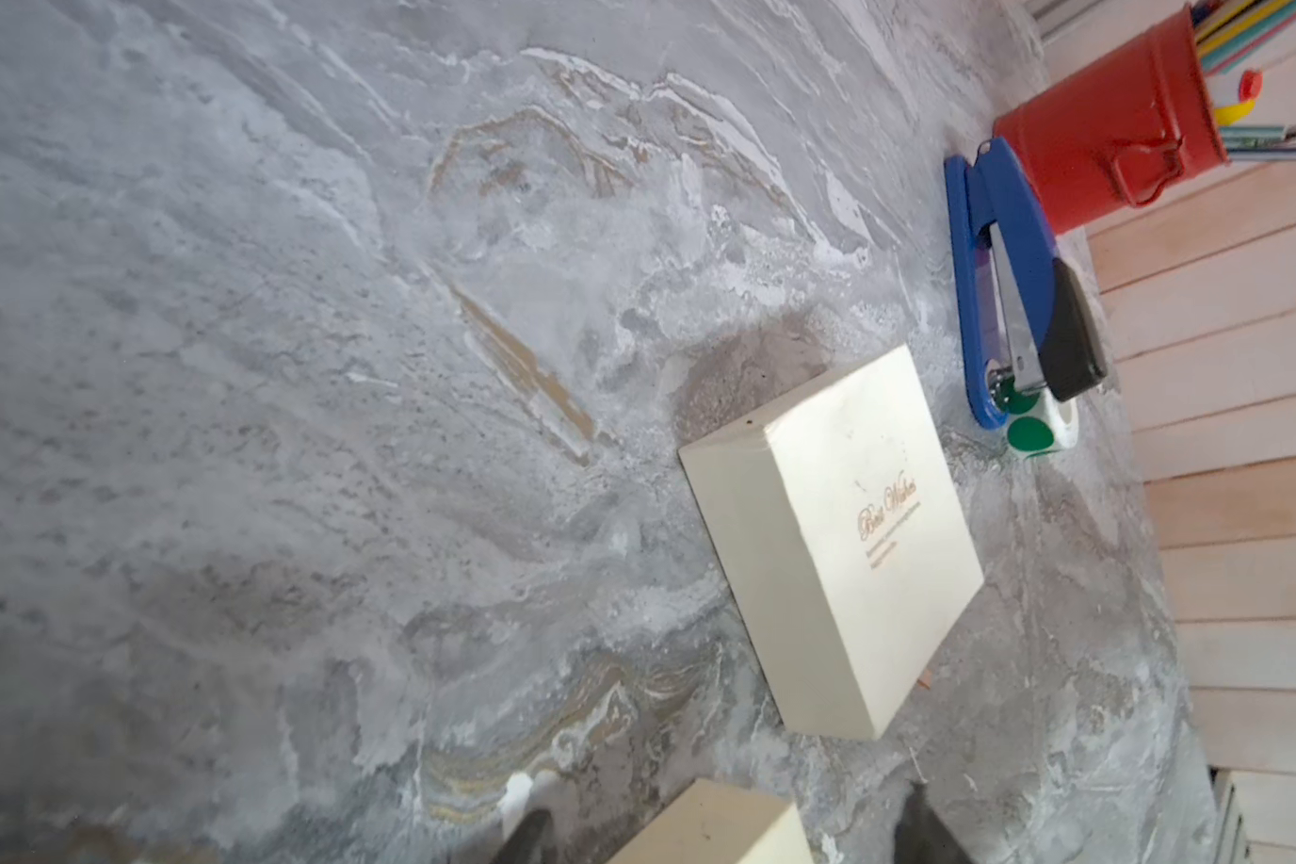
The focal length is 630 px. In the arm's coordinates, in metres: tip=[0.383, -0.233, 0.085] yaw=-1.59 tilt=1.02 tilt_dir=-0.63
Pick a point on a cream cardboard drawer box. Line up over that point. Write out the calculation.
Cream cardboard drawer box: at (821, 481)
Where the gripper would land: (517, 778)
Gap right in the picture ≈ 0.067 m
Gap up in the picture ≈ 0.069 m
Picture right, in the arm's axes = (cos(yaw), sin(yaw)) = (cos(-1.59), sin(-1.59)) = (-0.019, -1.000)
Picture up, in the arm's axes = (-sin(yaw), cos(yaw)) = (1.000, -0.019)
Move = gap right × picture right + gap up × picture up = 0.067 × (-0.019, -1.000) + 0.069 × (1.000, -0.019) = (0.068, -0.068) m
New position = tip + move = (0.383, -0.233) + (0.068, -0.068) = (0.451, -0.301) m
Distance to move = √(0.068² + (-0.068)²) = 0.096 m
Lined up before the move (within 0.02 m)? 0.096 ≥ 0.02, so no
